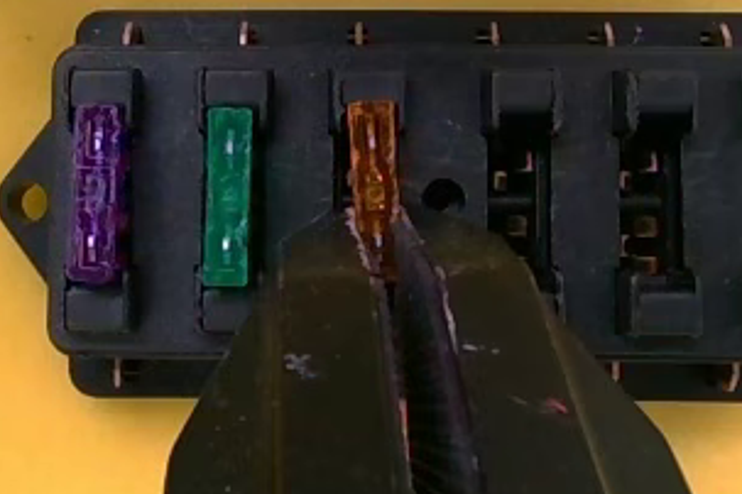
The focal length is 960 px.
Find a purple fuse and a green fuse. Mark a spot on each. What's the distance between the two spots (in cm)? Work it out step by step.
Purple fuse: pixel (99, 196), depth ≈ 10.1 cm
Green fuse: pixel (228, 196), depth ≈ 10.2 cm
Gap across the image ≈ 1.4 cm
Depth gap = 10.2 - 10.1 = 0.1 cm
Distance = √(gap across the image² + depth gap²) = √(1.4² + 0.1²) = 1.4 cm
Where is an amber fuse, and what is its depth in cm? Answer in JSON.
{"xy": [368, 140], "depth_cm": 10.4}
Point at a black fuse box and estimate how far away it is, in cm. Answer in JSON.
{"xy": [659, 306], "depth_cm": 10.0}
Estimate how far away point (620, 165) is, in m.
0.107
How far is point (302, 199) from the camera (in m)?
0.106
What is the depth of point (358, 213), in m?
0.102
